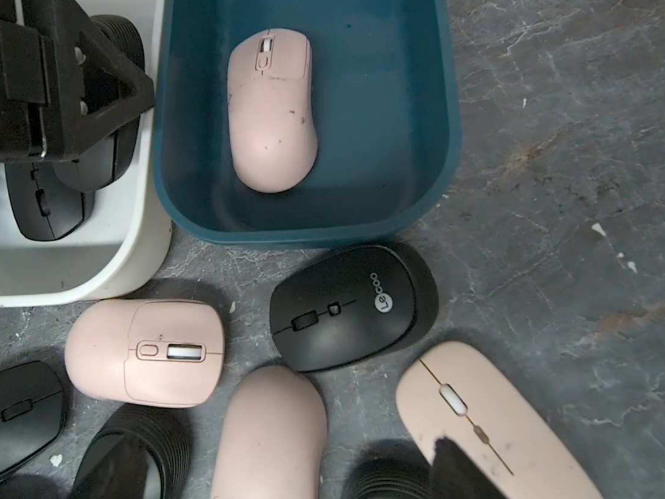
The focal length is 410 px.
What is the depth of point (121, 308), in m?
0.249
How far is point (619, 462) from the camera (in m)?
0.207
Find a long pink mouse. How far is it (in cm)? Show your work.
Location: (267, 427)
Edge pixels: (214, 473), (318, 482)
Size in the image = √((318 - 214)² + (482 - 473)²) = 104 px
Actual size ≈ 5.5 cm
Depth = focal length · actual size / size in the image = 410 · 5.5 / 104 = 21.7 cm
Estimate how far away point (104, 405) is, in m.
0.266
